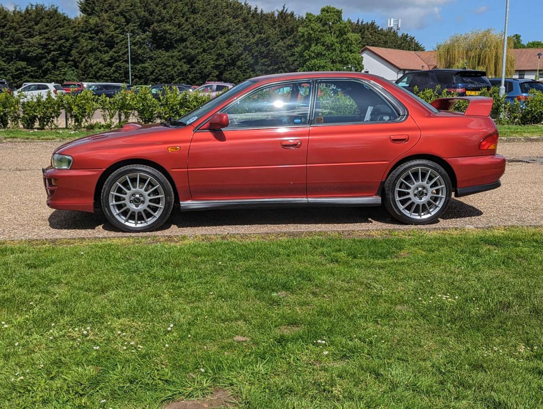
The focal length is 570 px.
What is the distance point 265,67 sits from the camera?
7531 centimetres

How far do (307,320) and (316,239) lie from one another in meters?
1.96

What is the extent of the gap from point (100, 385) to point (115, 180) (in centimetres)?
336

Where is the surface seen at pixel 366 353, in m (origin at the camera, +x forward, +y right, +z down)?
(3.41, 0.56, 0.88)

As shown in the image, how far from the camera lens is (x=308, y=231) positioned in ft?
20.0

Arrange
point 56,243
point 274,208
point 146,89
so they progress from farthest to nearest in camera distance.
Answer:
point 146,89, point 274,208, point 56,243

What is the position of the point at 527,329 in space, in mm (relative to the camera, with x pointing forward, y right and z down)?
(3719, 1657, 810)

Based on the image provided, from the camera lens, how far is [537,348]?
136 inches

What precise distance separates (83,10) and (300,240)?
6701 cm

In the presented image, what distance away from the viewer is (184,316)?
3.92 m

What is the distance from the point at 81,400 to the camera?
295 centimetres

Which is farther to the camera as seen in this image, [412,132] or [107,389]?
[412,132]

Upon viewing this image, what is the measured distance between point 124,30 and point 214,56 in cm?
1065

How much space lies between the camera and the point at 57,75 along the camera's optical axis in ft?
191

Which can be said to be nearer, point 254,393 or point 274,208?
point 254,393

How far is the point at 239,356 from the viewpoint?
11.0ft

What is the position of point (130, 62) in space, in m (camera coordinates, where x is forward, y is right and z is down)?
(63.66, -15.60, -15.78)

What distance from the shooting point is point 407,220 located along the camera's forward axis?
254 inches

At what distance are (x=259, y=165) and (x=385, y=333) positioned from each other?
2.89 m

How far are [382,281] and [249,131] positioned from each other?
238 cm

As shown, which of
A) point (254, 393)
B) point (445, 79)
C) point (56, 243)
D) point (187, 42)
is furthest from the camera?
point (187, 42)

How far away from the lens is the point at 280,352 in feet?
11.3

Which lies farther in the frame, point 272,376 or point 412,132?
point 412,132
